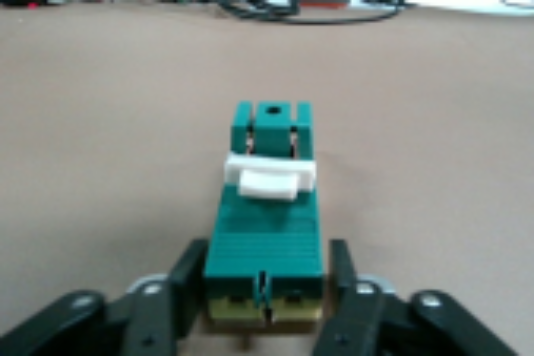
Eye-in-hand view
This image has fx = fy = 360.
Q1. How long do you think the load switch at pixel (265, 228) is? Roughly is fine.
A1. 4 inches

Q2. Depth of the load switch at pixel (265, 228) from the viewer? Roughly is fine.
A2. 6 inches

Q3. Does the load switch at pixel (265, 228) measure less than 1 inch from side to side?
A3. nope

